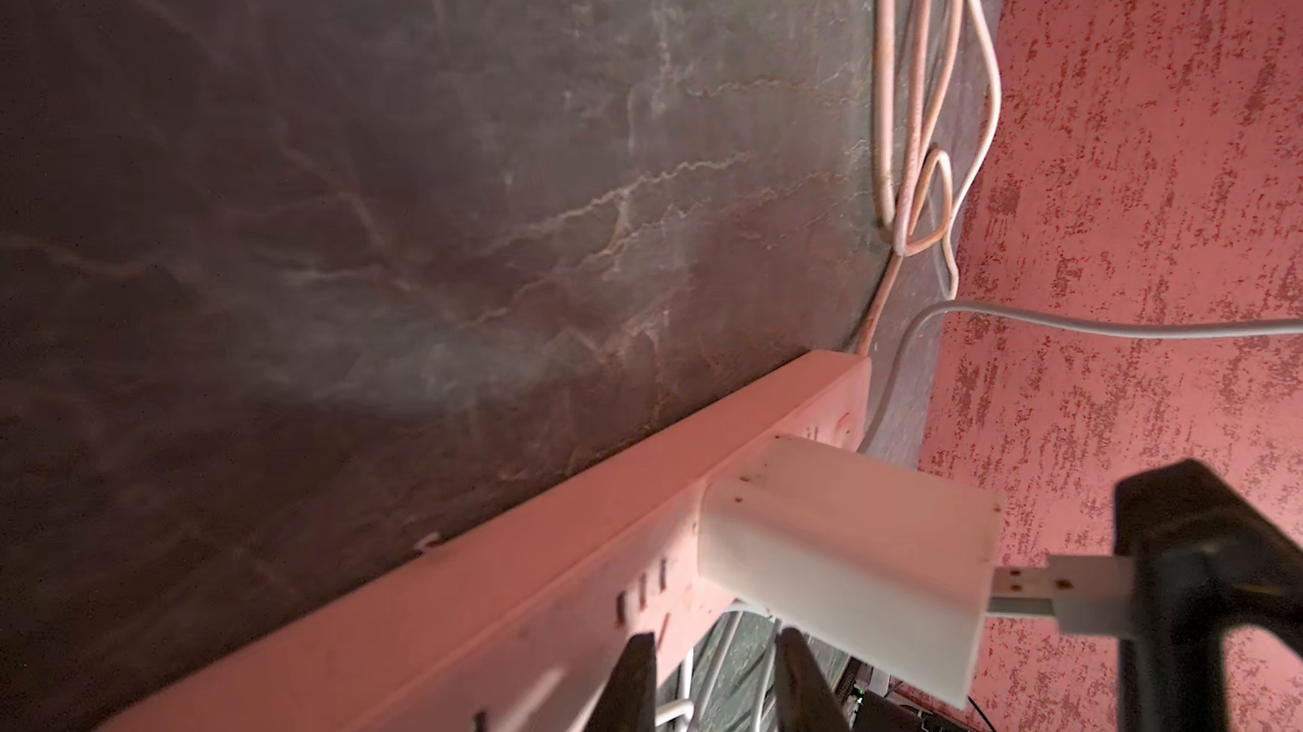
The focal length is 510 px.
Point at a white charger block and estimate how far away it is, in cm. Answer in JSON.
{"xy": [843, 570], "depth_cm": 9.7}
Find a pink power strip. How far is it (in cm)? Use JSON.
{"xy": [437, 625], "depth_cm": 7.3}
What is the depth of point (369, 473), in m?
0.08
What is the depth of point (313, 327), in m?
0.07
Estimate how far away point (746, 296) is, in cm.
17.4
